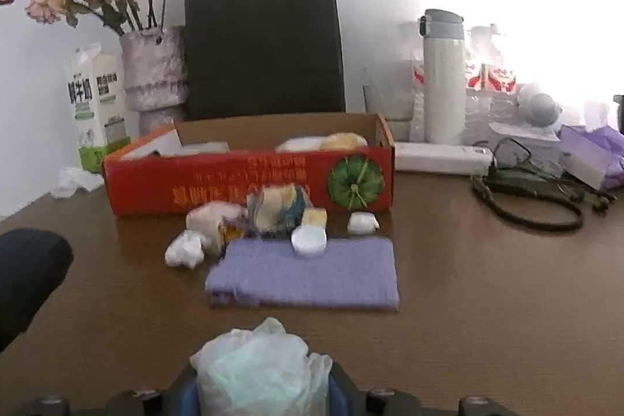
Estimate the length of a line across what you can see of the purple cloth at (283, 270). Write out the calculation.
Real size ~ 14.6 cm
Opposite edges: (212, 269), (396, 273)
Size in pixels = sqrt((396 - 212)**2 + (273 - 269)**2) = 184 px
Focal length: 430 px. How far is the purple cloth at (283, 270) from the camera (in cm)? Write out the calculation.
Distance = focal length * real size / size in pixels = 430 * 14.6 / 184 = 34.1 cm
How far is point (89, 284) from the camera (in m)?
0.369
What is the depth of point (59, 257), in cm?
20.2
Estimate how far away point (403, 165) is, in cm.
55.5
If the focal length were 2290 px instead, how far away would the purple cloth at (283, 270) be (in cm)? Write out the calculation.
Distance = focal length * real size / size in pixels = 2290 * 14.6 / 184 = 181.7 cm
